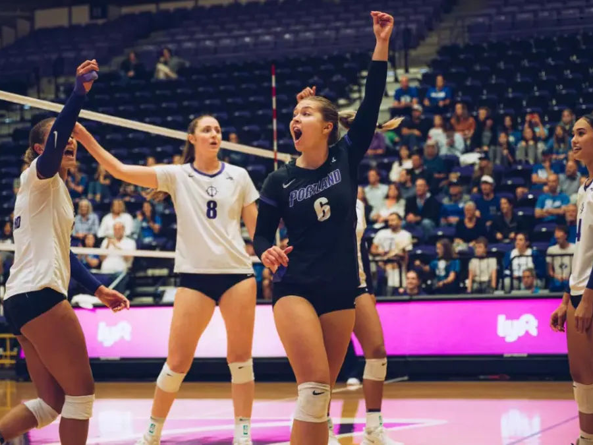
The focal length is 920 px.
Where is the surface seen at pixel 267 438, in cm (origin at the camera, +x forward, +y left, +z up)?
(600, 19, -140)

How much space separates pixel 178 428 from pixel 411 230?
599cm

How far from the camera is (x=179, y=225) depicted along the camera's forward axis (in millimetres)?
5547

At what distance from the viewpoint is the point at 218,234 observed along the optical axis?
18.0ft

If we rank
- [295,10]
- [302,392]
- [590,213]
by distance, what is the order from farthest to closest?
[295,10], [590,213], [302,392]

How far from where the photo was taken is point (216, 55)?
1958cm

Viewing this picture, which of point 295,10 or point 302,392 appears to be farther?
point 295,10

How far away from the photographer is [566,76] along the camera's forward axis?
48.8 ft

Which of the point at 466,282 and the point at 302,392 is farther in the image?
the point at 466,282

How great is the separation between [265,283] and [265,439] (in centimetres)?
518

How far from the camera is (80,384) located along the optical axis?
158 inches

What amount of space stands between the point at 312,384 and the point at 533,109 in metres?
11.1

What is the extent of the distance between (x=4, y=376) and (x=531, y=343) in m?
6.70

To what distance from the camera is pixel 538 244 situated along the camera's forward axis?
11330mm

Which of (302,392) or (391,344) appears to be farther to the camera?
(391,344)

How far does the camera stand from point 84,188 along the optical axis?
14055 mm

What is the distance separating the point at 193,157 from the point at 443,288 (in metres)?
5.52

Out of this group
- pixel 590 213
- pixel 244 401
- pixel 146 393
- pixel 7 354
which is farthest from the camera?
pixel 7 354

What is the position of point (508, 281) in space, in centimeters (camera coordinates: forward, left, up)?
(1089, -249, -69)

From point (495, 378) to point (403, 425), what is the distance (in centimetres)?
389

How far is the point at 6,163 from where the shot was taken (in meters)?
15.2

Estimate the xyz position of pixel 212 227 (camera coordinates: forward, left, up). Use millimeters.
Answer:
(5491, 501, -31)

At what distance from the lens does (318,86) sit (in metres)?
16.5
